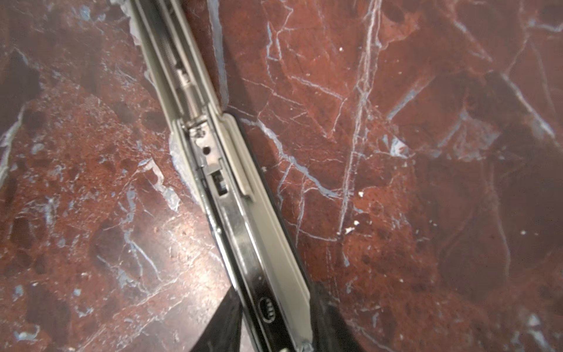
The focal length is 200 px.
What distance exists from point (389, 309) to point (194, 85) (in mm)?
158

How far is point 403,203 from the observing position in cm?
11.3

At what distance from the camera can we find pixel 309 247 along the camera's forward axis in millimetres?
114

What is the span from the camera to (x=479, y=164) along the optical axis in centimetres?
11.2

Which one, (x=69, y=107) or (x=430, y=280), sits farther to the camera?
(x=69, y=107)

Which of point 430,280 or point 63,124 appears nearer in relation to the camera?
point 430,280

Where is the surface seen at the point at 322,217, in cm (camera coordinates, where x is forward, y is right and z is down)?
(11.5, 2.8, 2.2)

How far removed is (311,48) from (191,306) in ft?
0.531

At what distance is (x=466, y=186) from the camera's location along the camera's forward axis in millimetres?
111

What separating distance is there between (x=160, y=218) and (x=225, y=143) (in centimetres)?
6.2

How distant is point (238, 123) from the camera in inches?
4.80

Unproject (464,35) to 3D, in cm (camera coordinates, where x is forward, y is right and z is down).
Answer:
(11.8, 11.3, -7.9)

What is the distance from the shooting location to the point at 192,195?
0.120 meters

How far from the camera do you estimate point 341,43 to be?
12.2 centimetres

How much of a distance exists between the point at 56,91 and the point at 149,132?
0.232 ft

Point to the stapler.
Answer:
[262,243]

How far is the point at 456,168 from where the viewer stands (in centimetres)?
11.2
